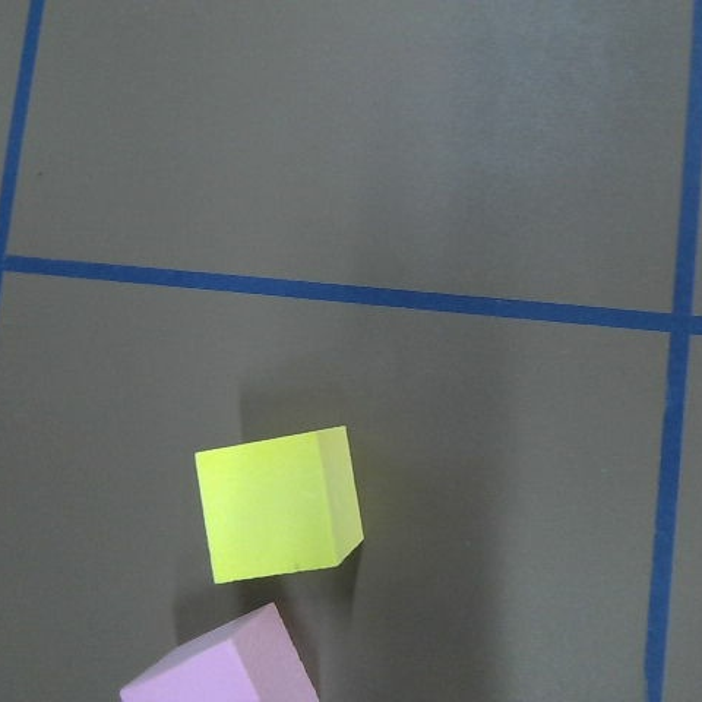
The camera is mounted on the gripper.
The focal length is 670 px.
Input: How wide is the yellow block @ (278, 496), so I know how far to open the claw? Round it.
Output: 8 cm
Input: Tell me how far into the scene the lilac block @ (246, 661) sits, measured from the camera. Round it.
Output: Around 32 cm.
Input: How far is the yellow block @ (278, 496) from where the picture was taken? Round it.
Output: That's 32 cm.
